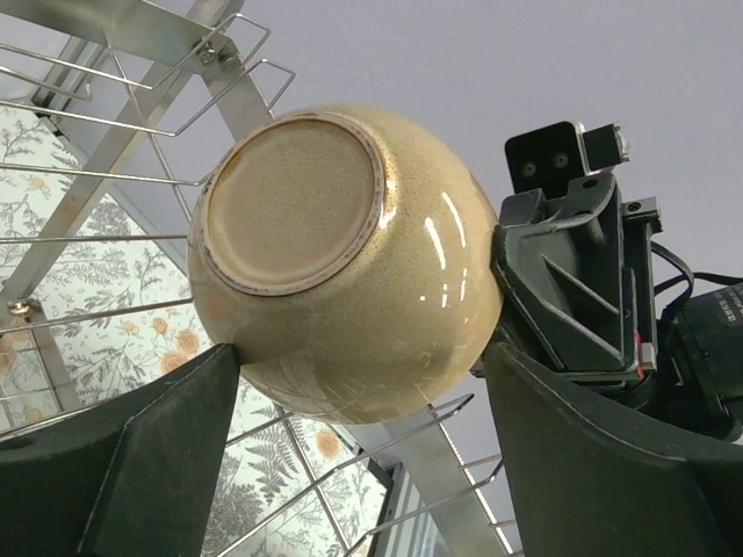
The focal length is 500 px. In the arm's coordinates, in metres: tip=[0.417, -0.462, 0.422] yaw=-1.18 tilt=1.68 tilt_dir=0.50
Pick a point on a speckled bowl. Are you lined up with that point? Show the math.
Speckled bowl: at (339, 237)
Spot straight below the gripper: (364, 346)
Offset right in the picture ≈ -0.026 m
Offset up in the picture ≈ 0.013 m
Picture right, in the arm's axes = (cos(yaw), sin(yaw)) = (cos(-1.18), sin(-1.18)) = (0.381, -0.925)
Picture up, in the arm's axes = (-sin(yaw), cos(yaw)) = (0.925, 0.381)
Move = offset right * picture right + offset up * picture up = -0.026 * (0.381, -0.925) + 0.013 * (0.925, 0.381) = (0.002, 0.029) m
Target = tip + move = (0.417, -0.462) + (0.002, 0.029) = (0.419, -0.433) m
Length of the move = sqrt(0.002^2 + 0.029^2) = 0.029 m
Lined up (within 0.02 m)? 0.029 >= 0.02, so no
